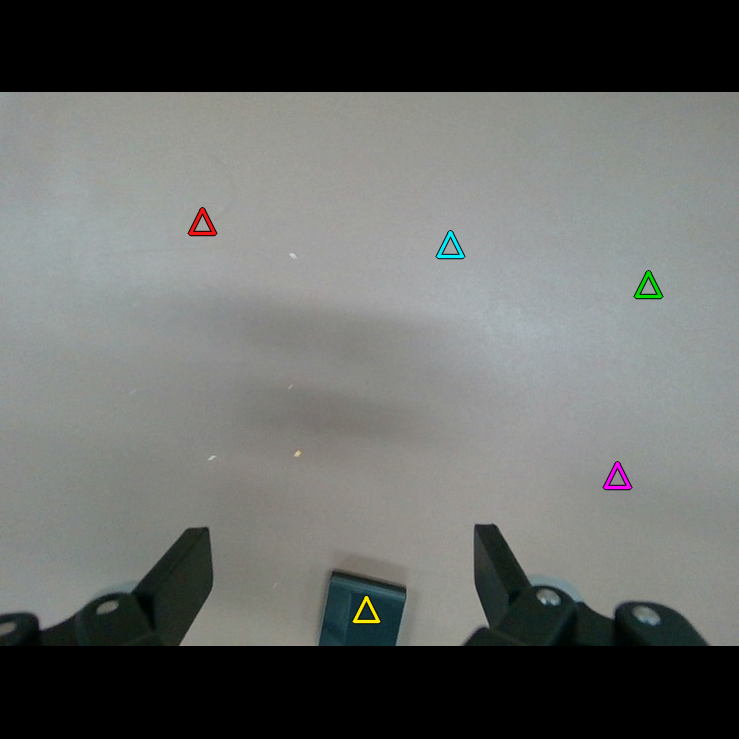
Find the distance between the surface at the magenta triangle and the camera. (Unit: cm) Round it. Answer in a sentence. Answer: The surface at the magenta triangle sits about 38 cm away.
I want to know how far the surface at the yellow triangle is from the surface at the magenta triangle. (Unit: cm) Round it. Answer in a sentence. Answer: It's about 25 cm.
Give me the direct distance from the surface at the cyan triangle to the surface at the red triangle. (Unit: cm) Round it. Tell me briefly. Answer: Best guess: 22 cm.
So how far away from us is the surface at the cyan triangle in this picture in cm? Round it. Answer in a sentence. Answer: I'd estimate 38 cm.
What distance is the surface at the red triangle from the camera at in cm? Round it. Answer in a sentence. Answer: The surface at the red triangle sits about 40 cm away.
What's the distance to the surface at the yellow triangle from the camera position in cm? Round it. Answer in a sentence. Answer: The surface at the yellow triangle sits about 41 cm away.
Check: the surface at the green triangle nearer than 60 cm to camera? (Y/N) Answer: Y.
